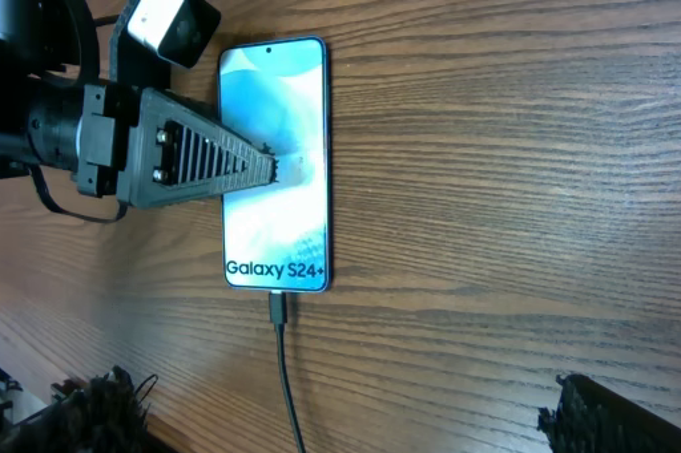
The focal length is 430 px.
From the wrist camera view, is the charger @ [278, 308] on the gripper's left side? (yes/no)
Yes
How far is it, along the gripper's heading, from the fingertips to the charger @ [278, 308] in cm?
17.4
